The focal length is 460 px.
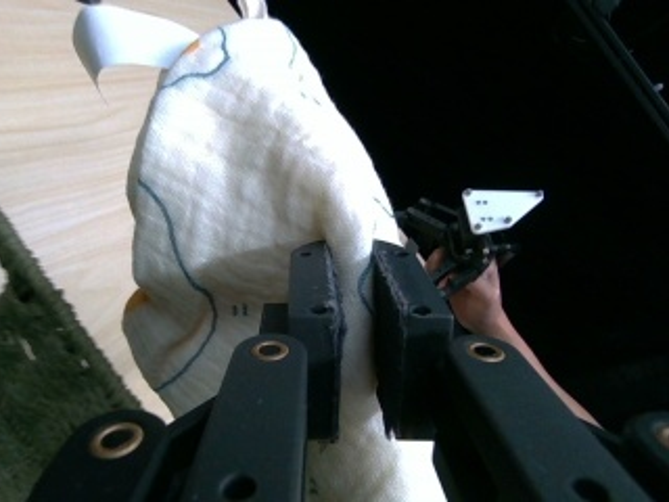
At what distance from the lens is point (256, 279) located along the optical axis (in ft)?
0.366

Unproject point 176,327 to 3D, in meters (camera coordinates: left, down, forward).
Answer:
(0.044, 0.021, 0.124)

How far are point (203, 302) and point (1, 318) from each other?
122mm

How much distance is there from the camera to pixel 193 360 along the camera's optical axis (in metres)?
0.120

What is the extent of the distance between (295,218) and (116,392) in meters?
0.103

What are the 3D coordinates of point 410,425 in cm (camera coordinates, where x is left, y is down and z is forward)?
(-1.3, 3.1, 8.0)

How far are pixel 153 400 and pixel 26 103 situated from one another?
0.768ft

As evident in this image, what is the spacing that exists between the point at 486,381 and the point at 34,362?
0.614 ft

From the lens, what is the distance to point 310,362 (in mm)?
77

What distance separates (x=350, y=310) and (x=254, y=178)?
40 mm

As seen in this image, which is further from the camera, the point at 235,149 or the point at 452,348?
the point at 235,149

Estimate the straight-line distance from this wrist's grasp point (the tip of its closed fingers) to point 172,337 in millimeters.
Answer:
53

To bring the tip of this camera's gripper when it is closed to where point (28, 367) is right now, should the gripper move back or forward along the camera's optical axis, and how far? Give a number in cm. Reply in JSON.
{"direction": "forward", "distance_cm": 7.1}

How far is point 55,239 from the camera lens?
11.24 inches

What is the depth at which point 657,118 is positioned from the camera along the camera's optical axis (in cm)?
112.4

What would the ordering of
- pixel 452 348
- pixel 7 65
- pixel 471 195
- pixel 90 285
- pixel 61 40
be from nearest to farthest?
pixel 452 348 → pixel 90 285 → pixel 7 65 → pixel 61 40 → pixel 471 195

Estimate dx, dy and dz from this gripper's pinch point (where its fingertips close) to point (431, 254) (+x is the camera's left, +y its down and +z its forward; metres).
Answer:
(-0.109, -0.004, 0.420)

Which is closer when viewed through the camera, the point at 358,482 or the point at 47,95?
the point at 358,482

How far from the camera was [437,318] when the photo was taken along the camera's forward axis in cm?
7.5

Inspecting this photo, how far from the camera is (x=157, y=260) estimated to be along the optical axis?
0.111 meters

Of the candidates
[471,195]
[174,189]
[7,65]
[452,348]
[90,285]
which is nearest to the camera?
[452,348]

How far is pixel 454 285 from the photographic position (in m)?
0.507

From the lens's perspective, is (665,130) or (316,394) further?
(665,130)

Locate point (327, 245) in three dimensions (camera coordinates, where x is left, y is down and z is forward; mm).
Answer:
(2, -1, 101)

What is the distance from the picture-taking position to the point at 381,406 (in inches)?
3.53

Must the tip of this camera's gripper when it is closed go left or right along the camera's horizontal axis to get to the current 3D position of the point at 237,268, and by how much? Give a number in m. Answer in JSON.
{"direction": "left", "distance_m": 0.027}

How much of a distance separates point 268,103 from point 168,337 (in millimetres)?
69
